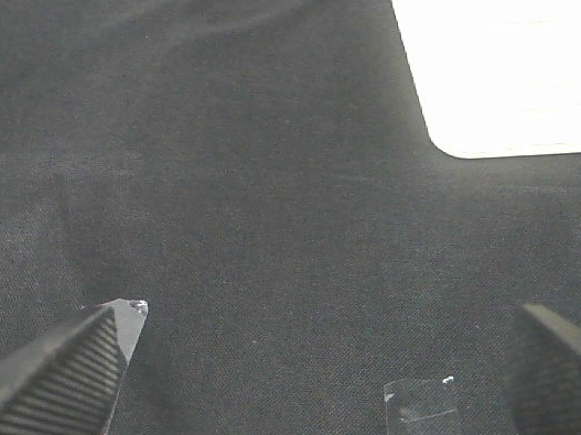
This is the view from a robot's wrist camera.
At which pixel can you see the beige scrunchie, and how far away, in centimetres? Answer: not found
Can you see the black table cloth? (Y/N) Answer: Y
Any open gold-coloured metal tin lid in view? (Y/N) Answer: N
